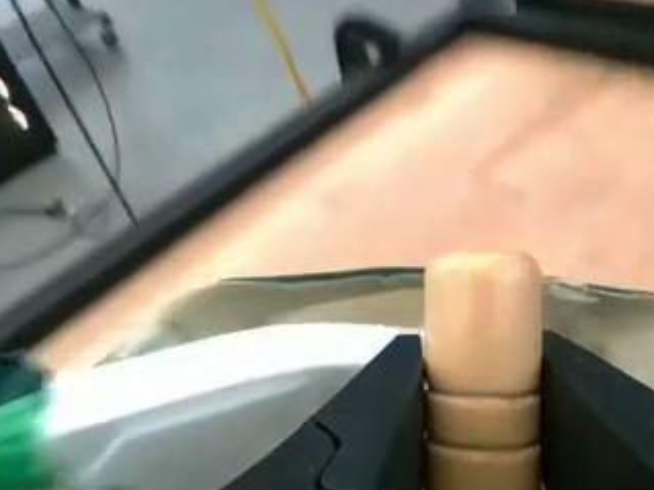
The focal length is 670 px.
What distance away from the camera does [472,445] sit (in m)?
0.086

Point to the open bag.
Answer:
(259,308)

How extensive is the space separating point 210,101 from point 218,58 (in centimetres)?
34.0

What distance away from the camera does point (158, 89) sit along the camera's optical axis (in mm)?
2597

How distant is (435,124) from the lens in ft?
1.472

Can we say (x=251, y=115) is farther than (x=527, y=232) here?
Yes

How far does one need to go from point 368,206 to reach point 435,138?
76 mm

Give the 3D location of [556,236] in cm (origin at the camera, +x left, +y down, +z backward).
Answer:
(-12.3, -0.4, -34.3)

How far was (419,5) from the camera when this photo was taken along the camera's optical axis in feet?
8.752

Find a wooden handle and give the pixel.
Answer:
(478, 402)

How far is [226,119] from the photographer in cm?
230.7

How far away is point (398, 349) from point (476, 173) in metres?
0.319

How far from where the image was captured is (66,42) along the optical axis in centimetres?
314.4

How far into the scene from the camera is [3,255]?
2009 millimetres

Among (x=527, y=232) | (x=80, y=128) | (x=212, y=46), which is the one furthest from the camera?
(x=212, y=46)

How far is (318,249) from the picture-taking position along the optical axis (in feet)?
1.253

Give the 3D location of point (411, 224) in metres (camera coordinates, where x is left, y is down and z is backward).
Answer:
(-0.049, -0.012, -0.378)

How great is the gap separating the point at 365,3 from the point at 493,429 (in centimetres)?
290.4

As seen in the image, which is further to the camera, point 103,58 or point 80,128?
point 103,58
